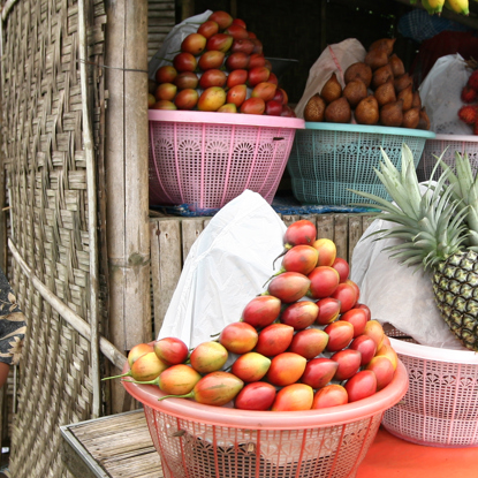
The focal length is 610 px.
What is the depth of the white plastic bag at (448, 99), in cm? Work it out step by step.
Endpoints: (447, 55), (448, 134)
Real span ≈ 35.8 cm
Span in pixels = √((448 − 447)² + (134 − 55)²) = 79 px
Distance from the camera = focal length × real span / span in pixels = 610 × 35.8 / 79 = 276.4 cm
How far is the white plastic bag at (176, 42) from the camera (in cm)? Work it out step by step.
Endpoints: (208, 9), (151, 76)
Real span ≈ 30.6 cm
Span in pixels = √((208 − 151)² + (76 − 9)²) = 88 px
Distance from the camera = focal length × real span / span in pixels = 610 × 30.6 / 88 = 212.1 cm
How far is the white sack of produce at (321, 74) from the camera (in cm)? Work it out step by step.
Endpoints: (355, 38), (297, 116)
Real span ≈ 38.5 cm
Span in pixels = √((355 − 297)² + (116 − 38)²) = 97 px
Distance from the camera = focal length × real span / span in pixels = 610 × 38.5 / 97 = 242.1 cm
